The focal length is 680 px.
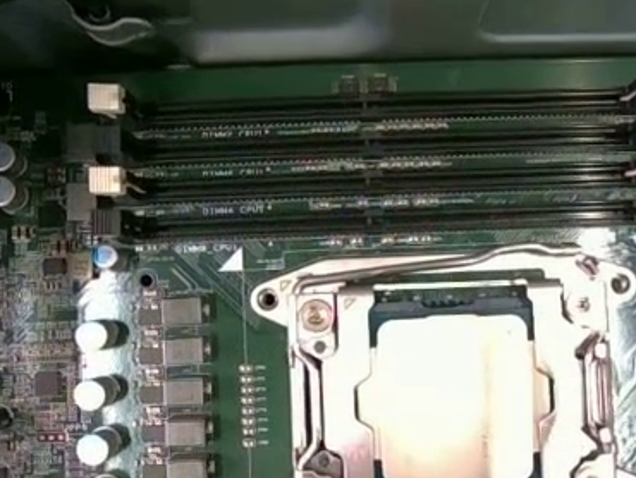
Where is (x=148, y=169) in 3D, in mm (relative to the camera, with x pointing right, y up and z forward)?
(-44, 18, 183)

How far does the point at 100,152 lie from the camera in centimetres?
16.7

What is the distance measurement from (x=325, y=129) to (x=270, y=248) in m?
0.035

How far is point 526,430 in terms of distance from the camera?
0.547 ft

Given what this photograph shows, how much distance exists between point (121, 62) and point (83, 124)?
0.065ft

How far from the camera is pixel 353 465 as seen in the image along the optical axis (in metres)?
0.169

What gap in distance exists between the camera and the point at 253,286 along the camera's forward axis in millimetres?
181

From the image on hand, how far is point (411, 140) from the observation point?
0.182 m

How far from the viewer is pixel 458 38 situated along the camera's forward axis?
179 mm

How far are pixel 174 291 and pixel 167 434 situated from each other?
0.037 metres

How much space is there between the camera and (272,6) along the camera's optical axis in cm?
16.6

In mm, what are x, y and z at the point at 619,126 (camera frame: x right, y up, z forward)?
(80, 30, 177)

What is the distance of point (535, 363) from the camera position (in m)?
0.169

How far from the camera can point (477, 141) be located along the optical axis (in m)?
0.181

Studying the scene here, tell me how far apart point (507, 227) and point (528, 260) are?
10 millimetres

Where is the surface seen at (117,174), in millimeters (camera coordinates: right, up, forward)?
(-47, 15, 166)

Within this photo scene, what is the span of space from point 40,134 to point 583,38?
5.77 inches

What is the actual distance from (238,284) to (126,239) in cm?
3.0

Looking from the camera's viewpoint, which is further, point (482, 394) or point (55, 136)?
point (55, 136)
